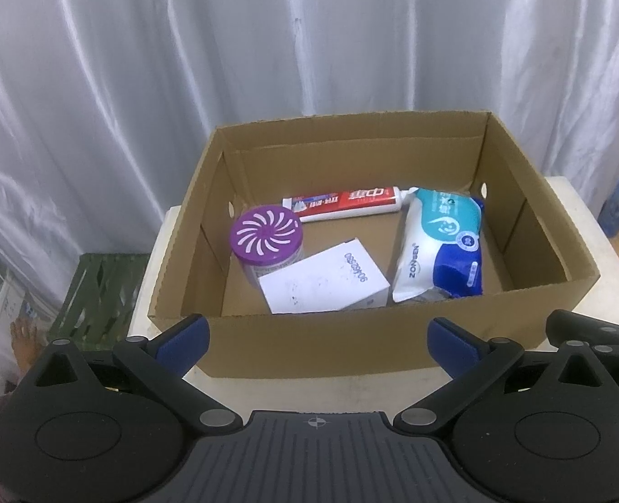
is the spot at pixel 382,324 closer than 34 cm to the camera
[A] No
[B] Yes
B
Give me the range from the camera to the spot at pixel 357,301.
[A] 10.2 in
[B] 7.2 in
A
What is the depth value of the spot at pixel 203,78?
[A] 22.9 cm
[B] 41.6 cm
B
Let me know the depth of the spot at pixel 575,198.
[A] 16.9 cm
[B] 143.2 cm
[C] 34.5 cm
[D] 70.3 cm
C
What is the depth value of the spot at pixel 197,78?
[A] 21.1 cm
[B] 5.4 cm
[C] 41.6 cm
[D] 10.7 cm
C
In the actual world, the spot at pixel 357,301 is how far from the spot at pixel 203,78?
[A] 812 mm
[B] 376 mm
B
